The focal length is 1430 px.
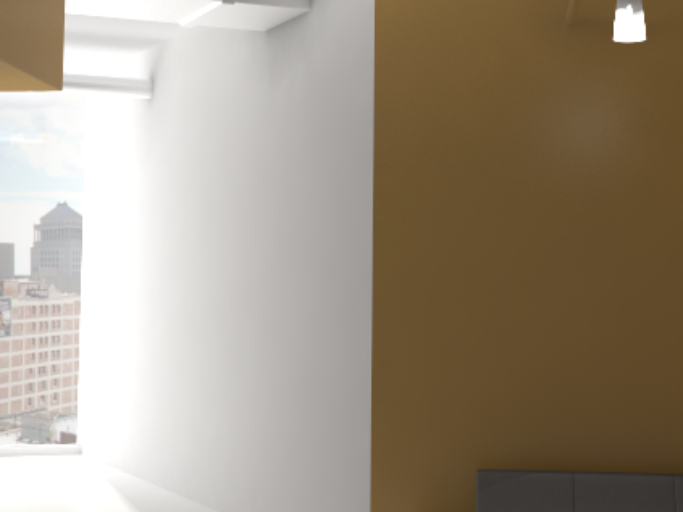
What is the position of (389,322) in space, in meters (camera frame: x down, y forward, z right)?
(0.45, 9.92, 0.33)

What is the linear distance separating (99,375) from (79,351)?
820 millimetres

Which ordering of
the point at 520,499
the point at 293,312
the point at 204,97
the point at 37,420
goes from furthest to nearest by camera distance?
the point at 37,420
the point at 204,97
the point at 293,312
the point at 520,499

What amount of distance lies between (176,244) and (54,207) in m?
3.68

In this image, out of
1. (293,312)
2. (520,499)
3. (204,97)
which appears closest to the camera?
(520,499)

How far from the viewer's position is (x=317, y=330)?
10796mm

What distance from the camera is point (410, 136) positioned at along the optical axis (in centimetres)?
995

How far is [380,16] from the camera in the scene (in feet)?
32.8

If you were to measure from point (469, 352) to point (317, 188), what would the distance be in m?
1.87

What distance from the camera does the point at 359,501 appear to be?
1005 centimetres

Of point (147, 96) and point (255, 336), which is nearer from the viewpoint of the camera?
point (255, 336)

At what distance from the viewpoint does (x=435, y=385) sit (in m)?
9.88

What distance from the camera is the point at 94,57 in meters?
15.6

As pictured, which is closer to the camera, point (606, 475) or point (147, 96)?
point (606, 475)

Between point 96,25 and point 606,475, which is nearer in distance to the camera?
point 606,475

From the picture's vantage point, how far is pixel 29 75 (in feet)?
30.3

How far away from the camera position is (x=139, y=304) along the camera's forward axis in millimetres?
15139

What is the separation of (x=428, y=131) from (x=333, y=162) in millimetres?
957

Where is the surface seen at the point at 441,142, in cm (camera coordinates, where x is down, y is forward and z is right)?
(-79, 993, 69)

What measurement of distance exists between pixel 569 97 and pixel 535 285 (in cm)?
131

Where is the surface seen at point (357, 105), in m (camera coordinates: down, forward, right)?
(-1.08, 10.23, 0.12)

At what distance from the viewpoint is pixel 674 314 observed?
973 centimetres

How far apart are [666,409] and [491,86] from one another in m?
2.48
